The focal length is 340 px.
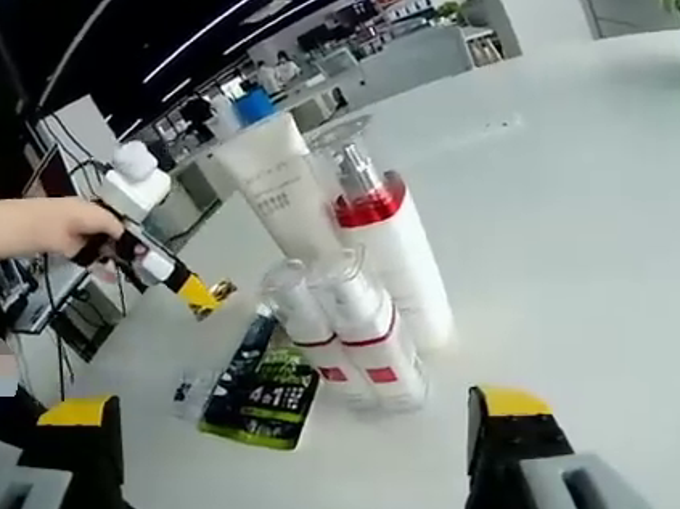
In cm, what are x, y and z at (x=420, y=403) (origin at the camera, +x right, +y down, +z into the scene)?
(5.4, 9.6, 20.0)

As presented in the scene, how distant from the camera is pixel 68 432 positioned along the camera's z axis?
6.0 centimetres

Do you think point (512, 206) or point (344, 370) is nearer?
point (344, 370)

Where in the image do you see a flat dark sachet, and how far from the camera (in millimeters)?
(264, 392), 264 millimeters

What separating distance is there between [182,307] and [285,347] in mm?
261

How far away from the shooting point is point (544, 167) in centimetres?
34.2

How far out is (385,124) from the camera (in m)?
0.776

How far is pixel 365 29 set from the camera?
3774mm

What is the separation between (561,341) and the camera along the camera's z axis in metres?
0.186

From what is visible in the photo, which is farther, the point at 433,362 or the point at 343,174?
the point at 433,362

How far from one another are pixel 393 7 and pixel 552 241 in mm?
4740

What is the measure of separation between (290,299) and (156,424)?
253 millimetres

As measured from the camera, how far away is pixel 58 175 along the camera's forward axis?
0.509m

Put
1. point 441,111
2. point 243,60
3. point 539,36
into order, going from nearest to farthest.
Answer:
1. point 441,111
2. point 539,36
3. point 243,60

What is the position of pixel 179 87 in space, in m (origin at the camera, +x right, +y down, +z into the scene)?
(-2.262, -2.443, 4.061)

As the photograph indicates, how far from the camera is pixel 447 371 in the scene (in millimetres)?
215

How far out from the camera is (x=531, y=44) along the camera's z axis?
6.094 feet

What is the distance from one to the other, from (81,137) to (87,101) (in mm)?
499
